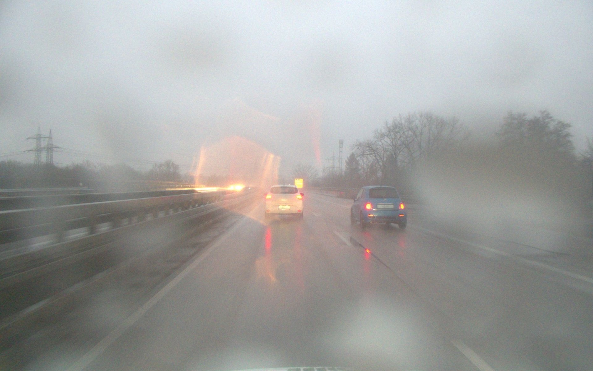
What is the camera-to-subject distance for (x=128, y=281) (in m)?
8.07

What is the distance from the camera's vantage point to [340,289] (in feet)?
24.5

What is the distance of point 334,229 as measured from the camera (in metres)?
16.9

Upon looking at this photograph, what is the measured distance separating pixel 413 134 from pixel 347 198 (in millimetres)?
2965

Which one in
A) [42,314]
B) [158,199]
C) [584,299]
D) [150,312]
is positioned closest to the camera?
[42,314]

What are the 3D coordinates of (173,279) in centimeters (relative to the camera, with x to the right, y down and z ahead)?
(-207, 149, 806)

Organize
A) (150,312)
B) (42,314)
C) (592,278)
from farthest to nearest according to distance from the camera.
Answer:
(592,278) → (150,312) → (42,314)

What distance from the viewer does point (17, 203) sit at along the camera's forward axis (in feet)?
25.1

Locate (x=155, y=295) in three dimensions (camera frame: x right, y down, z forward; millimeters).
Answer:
(-2007, 1485, 6882)

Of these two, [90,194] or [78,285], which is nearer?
[78,285]

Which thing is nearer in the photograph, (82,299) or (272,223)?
(82,299)

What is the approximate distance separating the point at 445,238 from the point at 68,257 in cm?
1273

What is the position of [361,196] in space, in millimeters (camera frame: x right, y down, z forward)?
(2009, 434, 16744)

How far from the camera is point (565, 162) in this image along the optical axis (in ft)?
118

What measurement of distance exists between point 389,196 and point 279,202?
5.74 meters

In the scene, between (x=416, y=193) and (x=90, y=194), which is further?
(x=416, y=193)

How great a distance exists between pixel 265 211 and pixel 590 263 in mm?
13055

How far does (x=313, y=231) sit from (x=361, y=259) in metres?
4.49

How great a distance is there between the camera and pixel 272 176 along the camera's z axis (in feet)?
68.9

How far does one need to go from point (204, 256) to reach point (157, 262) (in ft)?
3.23

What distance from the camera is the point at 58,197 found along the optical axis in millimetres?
9036

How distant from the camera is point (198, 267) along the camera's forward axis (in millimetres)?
9228

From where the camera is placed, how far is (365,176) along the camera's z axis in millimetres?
16797
